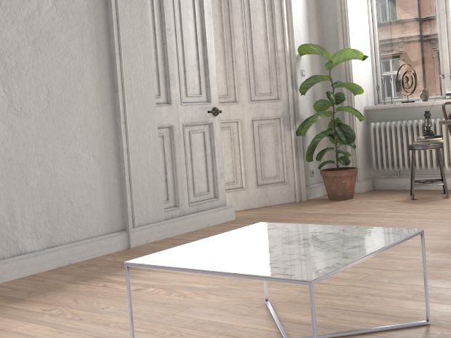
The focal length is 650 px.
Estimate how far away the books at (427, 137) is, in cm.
639.2
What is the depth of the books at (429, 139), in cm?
639.3
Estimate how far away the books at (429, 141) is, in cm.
639.8
